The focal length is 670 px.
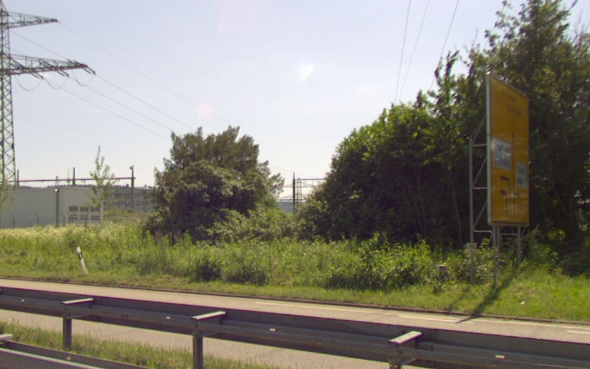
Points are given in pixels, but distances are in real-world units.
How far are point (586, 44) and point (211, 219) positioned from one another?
15.4 meters

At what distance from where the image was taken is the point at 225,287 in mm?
18737

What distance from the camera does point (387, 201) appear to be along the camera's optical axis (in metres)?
26.8

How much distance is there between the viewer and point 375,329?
11.6 metres

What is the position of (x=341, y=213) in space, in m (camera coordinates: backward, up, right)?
(-26.46, -1.12, 1.69)

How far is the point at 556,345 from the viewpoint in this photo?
1060cm

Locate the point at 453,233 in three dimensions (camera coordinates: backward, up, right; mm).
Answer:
(-26256, -1815, 5665)

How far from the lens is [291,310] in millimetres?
14876

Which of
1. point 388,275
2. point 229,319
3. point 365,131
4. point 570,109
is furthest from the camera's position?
point 365,131

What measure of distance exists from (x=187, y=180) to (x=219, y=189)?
5.52 feet

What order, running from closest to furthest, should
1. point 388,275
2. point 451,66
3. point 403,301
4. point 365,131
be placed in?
point 403,301 → point 388,275 → point 451,66 → point 365,131

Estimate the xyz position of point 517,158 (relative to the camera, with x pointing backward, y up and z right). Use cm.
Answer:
(-1835, 61, 547)

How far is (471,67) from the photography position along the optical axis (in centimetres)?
2603

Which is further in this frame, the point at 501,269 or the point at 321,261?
the point at 321,261

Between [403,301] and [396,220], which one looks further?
[396,220]

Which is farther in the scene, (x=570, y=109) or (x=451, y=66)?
(x=451, y=66)

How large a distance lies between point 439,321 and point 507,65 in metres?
14.2

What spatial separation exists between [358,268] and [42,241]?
62.6ft

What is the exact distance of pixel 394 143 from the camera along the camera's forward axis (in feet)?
83.9

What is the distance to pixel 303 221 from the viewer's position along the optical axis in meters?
25.9

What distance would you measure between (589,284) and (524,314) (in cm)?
354

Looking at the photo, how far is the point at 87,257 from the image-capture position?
24660 mm

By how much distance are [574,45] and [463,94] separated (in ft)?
11.0
